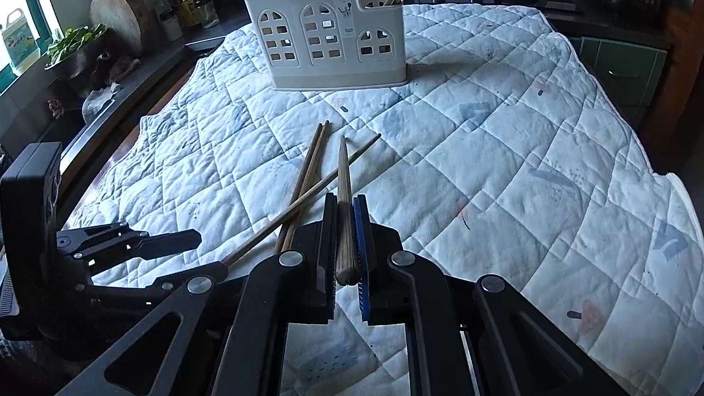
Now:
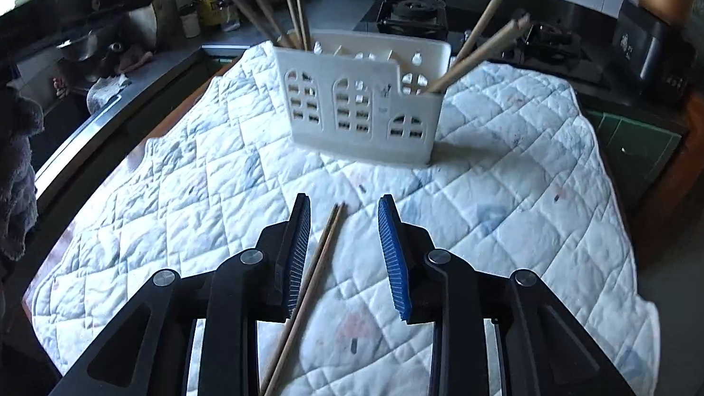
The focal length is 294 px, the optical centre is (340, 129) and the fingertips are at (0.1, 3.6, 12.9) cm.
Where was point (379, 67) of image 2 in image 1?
out of view
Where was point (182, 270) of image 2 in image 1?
[177, 212]
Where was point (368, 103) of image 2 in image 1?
[334, 26]
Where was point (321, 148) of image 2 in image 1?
[303, 87]
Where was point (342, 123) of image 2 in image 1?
[316, 53]
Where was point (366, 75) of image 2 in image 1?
out of view
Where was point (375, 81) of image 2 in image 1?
[335, 2]
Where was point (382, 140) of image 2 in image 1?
[355, 61]
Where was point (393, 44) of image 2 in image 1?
out of view
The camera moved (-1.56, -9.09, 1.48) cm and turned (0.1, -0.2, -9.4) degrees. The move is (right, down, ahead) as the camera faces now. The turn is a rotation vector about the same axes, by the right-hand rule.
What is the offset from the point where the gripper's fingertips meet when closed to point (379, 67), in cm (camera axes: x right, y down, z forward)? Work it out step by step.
Match in image 1: out of view, so can't triangulate
Estimated depth: about 27.9 cm
Right of the camera: about 3.8 cm
Down from the camera: about -6.0 cm
From the fingertips = (right, down, depth) - fingertips = (3.8, -6.0, 27.9) - (0.1, 3.6, 12.9) = (3.7, -9.6, 15.0) cm
Between the fingers? no
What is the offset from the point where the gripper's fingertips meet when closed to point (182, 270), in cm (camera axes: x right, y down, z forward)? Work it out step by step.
Match in image 1: (177, 212)
Lens distortion: too large to triangulate
Estimated depth: about 25.2 cm
Right of the camera: about -16.8 cm
Down from the camera: about 15.0 cm
From the fingertips = (right, down, depth) - fingertips = (-16.8, 15.0, 25.2) - (0.1, 3.6, 12.9) = (-16.9, 11.4, 12.3) cm
Between the fingers? no
